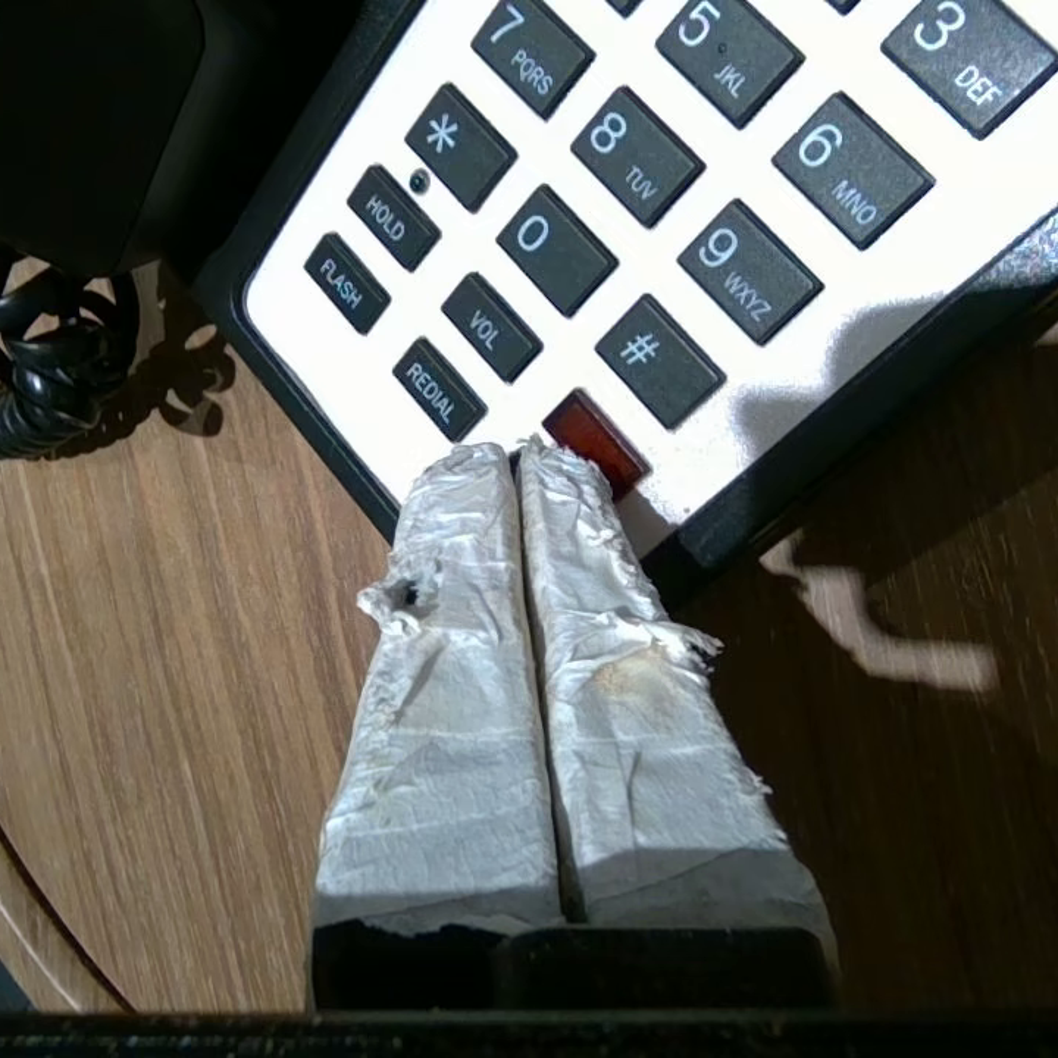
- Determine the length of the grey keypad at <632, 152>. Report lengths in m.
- around 0.014 m
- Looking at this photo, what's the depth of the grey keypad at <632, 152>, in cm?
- 11.4 cm from the camera.
